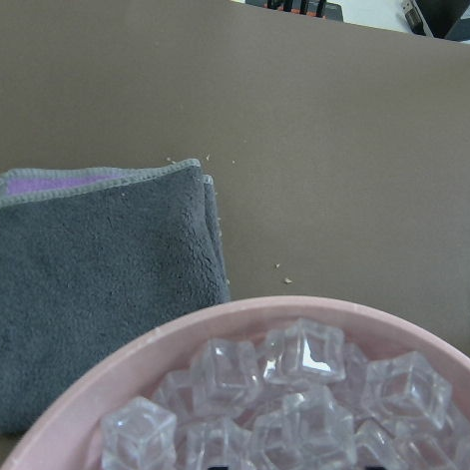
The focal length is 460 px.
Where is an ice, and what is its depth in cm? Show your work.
Pixel: (139, 431)
Edges: (103, 438), (173, 438)
Apparent size = 173 − 103 = 70 px
True size ≈ 2.5 cm
Depth = focal length × true size ÷ apparent size = 460 × 2.5 ÷ 70 = 16.4 cm
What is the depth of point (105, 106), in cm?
28.1
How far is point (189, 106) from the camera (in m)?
0.29
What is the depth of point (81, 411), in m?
0.15
